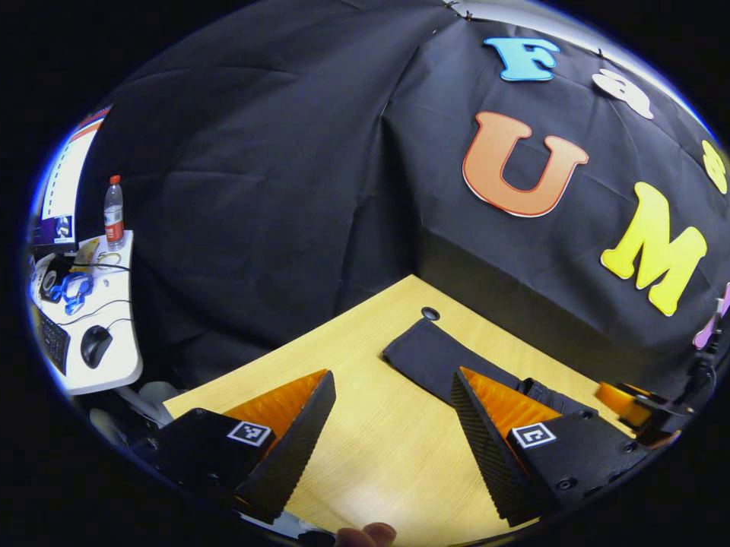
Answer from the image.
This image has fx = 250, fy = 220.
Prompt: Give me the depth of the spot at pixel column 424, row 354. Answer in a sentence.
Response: The depth is 16.8 inches.

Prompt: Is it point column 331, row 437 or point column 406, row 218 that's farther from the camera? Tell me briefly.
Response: Point column 406, row 218, I'd say.

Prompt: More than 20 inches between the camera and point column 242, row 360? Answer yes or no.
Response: yes

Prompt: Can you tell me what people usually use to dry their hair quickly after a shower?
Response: A hairdryer

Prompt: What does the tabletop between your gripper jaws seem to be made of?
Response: Light wood

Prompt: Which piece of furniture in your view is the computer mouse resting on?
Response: The white desk

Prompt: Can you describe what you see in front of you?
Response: My gripper is open over a table with a dark folded item on it, with black sheeting and colourful letters behind and a white desk off to the left.

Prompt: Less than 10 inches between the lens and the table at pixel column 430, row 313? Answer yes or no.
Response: no

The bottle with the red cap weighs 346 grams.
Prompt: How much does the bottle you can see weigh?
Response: 346 grams

